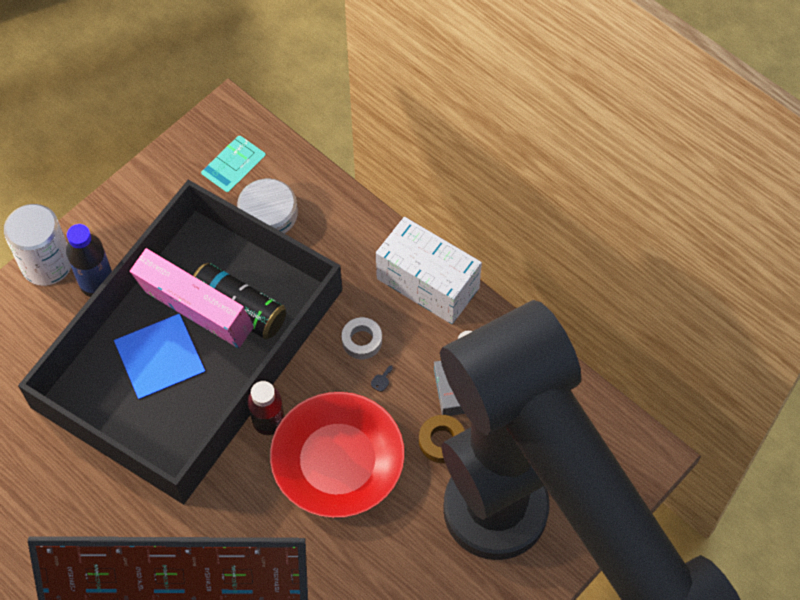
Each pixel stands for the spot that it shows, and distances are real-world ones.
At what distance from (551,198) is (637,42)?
1.638ft

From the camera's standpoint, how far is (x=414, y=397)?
2.060 metres

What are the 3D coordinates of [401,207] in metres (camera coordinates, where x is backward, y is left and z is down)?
(-2.878, -0.003, -0.177)

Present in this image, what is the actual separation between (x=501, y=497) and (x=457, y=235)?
106.7 centimetres

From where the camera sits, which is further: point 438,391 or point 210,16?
point 210,16

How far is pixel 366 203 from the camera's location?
220.3 cm

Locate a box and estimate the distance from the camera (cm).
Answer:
[192,298], 199.3 cm

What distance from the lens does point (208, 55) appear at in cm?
345.7

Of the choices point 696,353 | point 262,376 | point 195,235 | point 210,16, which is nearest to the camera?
point 262,376

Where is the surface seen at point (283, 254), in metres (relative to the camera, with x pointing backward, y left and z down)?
(-2.136, 0.165, -0.065)

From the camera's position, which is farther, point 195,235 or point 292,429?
point 195,235

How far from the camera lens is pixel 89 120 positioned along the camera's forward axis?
3.376m

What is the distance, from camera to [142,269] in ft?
6.599

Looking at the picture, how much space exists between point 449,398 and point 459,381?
16.96 inches

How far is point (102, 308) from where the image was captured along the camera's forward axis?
2083 mm

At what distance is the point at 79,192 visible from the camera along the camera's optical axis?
3.289 metres

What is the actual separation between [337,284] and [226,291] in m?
0.155

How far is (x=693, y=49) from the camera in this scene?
187.5 centimetres
